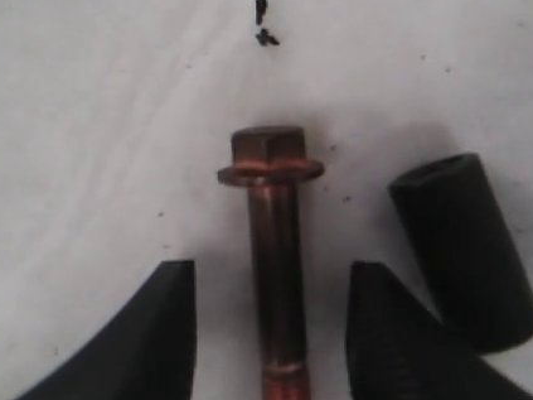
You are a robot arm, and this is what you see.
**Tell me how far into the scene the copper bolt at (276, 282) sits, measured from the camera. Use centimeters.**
11.5 centimeters.

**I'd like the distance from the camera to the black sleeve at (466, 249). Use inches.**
4.4 inches.

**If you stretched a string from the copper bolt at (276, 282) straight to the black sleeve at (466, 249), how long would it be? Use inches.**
1.4 inches.

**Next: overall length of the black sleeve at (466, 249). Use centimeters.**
3.6 centimeters.

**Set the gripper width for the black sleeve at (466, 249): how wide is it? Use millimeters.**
18 millimeters.

